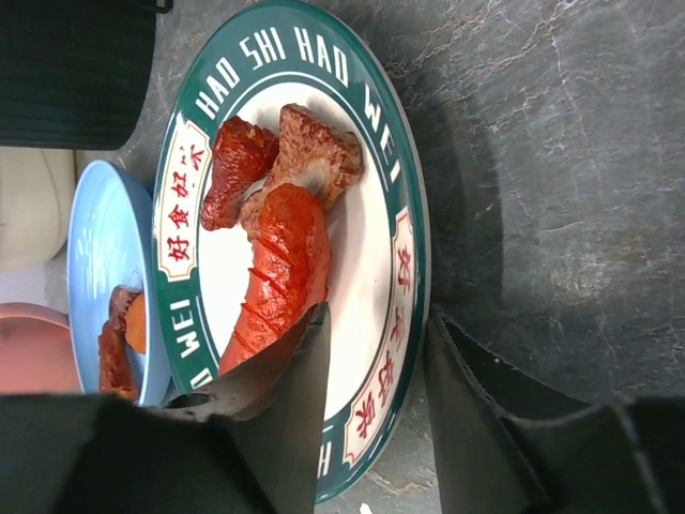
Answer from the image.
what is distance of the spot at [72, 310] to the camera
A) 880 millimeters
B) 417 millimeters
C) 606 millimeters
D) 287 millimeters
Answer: B
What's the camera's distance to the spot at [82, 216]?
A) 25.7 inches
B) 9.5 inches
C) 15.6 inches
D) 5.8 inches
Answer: C
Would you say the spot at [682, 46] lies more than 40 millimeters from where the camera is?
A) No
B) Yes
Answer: B
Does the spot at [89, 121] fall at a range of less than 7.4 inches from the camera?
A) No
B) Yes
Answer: A
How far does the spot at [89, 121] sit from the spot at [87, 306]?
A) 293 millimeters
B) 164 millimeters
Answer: B
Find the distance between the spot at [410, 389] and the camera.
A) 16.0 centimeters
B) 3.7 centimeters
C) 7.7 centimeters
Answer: A
